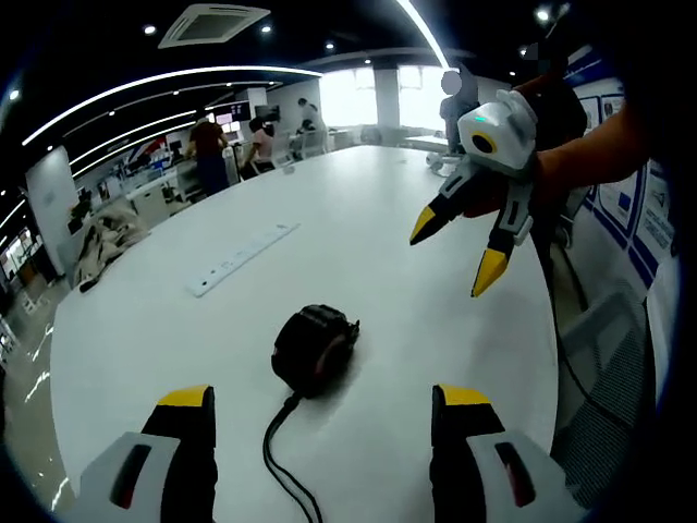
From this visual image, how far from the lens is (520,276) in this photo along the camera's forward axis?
338 mm

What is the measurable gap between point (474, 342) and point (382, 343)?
0.125 m

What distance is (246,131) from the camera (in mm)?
3027

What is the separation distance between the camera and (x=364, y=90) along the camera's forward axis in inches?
166.68

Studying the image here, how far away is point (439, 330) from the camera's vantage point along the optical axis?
27.3 centimetres

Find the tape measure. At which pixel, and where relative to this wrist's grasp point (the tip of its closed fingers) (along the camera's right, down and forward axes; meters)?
(314, 347), offset (-0.018, -0.001, 0.069)

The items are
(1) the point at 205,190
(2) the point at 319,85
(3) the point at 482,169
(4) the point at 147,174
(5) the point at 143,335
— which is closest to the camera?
(3) the point at 482,169

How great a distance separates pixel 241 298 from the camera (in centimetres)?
35.1

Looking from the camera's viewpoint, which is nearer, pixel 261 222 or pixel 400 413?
pixel 400 413

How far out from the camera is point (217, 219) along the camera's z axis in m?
0.638

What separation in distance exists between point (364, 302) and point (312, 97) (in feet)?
22.420

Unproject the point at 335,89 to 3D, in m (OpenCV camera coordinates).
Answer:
(0.128, -4.876, 4.547)

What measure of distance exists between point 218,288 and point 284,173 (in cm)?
83.2

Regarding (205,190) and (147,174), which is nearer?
(205,190)

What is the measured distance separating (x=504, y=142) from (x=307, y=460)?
0.339 metres

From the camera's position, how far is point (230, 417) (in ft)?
0.659

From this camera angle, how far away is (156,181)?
2.419 metres

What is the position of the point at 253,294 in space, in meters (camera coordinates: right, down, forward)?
(-0.125, 0.028, 0.356)
